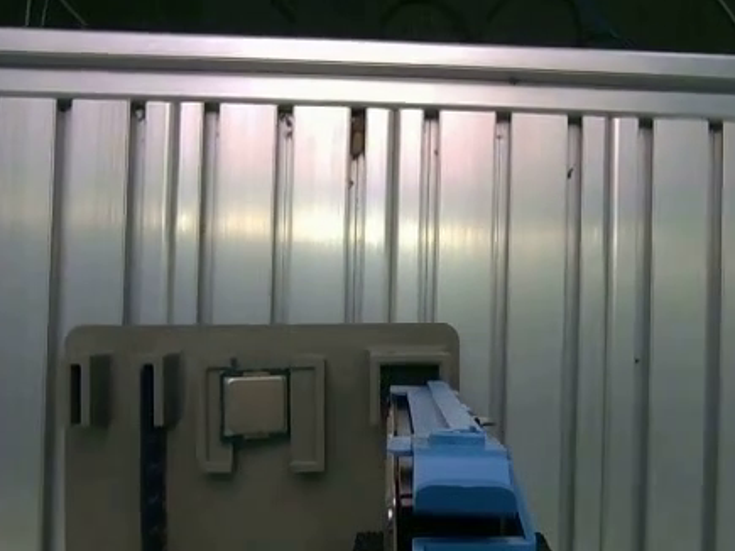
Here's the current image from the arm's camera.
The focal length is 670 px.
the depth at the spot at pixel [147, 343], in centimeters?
About 35.5 centimeters.
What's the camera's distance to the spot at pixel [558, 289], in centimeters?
About 36.5 centimeters.
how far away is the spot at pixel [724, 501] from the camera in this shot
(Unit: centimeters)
About 35.5 centimeters.
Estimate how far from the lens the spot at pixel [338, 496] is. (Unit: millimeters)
About 350 millimeters.
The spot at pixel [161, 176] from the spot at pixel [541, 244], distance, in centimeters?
About 21.1 centimeters.
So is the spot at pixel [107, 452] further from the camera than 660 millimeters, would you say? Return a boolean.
False
